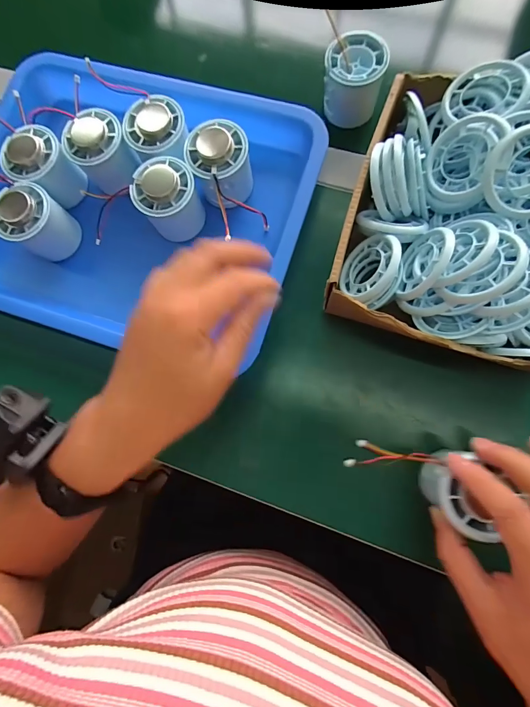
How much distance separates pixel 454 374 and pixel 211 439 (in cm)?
22.9

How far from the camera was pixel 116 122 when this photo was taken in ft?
1.047

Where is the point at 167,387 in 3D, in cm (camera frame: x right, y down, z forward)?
(-5.5, 1.9, 20.3)

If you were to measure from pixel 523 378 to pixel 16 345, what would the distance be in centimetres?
60.0

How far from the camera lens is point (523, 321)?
0.236 meters

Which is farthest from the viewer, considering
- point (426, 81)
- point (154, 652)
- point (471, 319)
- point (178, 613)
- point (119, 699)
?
point (426, 81)

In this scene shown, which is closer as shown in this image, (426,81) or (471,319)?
(471,319)

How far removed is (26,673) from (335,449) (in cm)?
23.5

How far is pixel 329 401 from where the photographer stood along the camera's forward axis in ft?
1.057

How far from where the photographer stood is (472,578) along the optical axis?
9.06 inches

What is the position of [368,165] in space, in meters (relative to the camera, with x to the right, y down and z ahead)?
(0.076, -0.139, 0.263)

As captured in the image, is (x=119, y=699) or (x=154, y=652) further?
(x=154, y=652)

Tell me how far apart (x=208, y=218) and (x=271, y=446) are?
0.228m

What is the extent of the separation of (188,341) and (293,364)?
5.98 inches

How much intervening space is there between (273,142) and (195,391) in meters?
0.265

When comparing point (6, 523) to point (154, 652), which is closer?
point (154, 652)

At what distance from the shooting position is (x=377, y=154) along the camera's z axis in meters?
0.262

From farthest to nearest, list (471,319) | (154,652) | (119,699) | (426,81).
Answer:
(426,81) > (471,319) > (154,652) > (119,699)

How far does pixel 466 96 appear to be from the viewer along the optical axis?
281 mm

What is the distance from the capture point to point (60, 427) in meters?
0.232

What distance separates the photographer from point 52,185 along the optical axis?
330 mm

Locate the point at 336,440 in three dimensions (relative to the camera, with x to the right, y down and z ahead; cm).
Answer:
(6.3, 7.7, 31.5)

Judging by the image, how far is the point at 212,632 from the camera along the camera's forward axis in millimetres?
187
